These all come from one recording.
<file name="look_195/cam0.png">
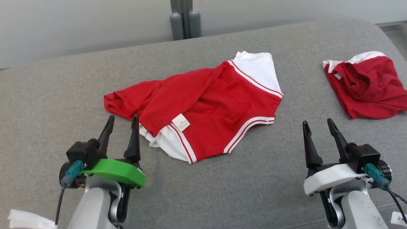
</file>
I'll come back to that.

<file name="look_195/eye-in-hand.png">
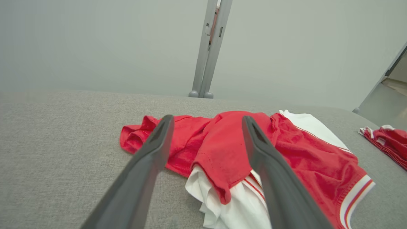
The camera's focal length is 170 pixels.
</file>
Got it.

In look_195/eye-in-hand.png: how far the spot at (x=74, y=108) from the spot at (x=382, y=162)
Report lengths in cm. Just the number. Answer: 60.0
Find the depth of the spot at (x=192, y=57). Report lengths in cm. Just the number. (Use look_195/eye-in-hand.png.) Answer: 62.6
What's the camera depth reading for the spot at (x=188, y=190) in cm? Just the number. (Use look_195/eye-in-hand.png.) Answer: 16.9
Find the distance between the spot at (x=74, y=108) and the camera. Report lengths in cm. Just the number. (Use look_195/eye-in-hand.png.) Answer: 27.9
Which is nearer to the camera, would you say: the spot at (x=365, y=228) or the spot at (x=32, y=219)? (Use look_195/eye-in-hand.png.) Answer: spot at (x=32, y=219)
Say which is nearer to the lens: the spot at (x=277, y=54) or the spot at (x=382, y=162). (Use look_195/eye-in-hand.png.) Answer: spot at (x=382, y=162)
